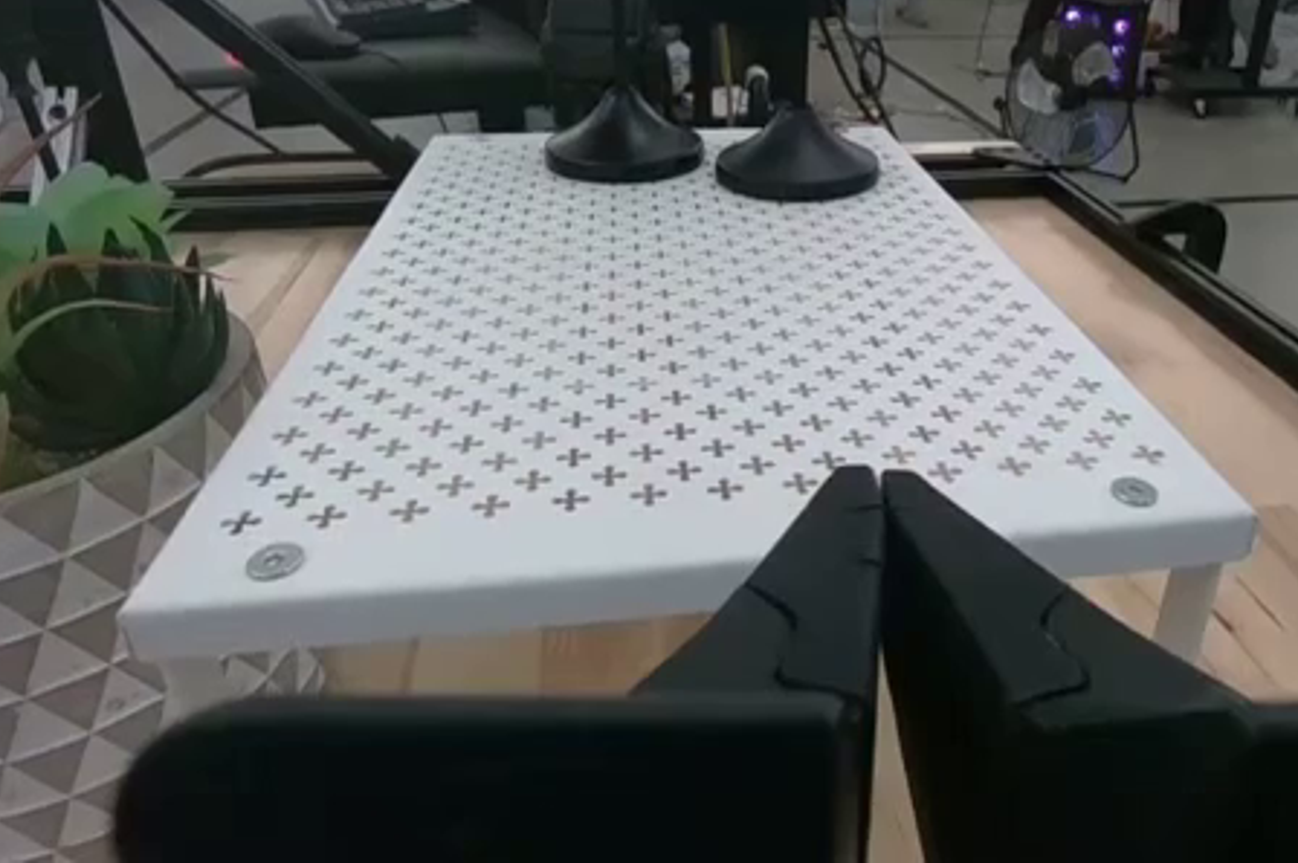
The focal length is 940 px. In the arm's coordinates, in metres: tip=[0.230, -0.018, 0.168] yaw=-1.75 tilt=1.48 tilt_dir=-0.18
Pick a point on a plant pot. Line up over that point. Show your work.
Plant pot: pixel (13, 702)
Going straight down, the gripper lands at: (853, 812)
Error right in the picture ≈ -0.199 m
Error up in the picture ≈ 0.078 m
Picture right, in the arm's axes = (cos(yaw), sin(yaw)) = (cos(-1.75), sin(-1.75)) = (-0.178, -0.984)
Picture up, in the arm's axes = (-sin(yaw), cos(yaw)) = (0.984, -0.178)
Move = error right × picture right + error up × picture up = -0.199 × (-0.178, -0.984) + 0.078 × (0.984, -0.178) = (0.112, 0.182) m
Goal = tip + move = (0.230, -0.018) + (0.112, 0.182) = (0.342, 0.164) m
Distance to move = √(0.112² + 0.182²) = 0.214 m
Lined up before the move (within 0.02 m)? 0.214 ≥ 0.02, so no
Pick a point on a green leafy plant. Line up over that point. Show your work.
Green leafy plant: pixel (123, 357)
Going straight down, the gripper lands at: (853, 812)
Error right in the picture ≈ -0.177 m
Error up in the picture ≈ 0.117 m
Picture right, in the arm's axes = (cos(yaw), sin(yaw)) = (cos(-1.75), sin(-1.75)) = (-0.178, -0.984)
Picture up, in the arm's axes = (-sin(yaw), cos(yaw)) = (0.984, -0.178)
Move = error right × picture right + error up × picture up = -0.177 × (-0.178, -0.984) + 0.117 × (0.984, -0.178) = (0.147, 0.153) m
Goal = tip + move = (0.230, -0.018) + (0.147, 0.153) = (0.377, 0.135) m
Distance to move = √(0.147² + 0.153²) = 0.212 m
Lined up before the move (within 0.02 m)? 0.212 ≥ 0.02, so no
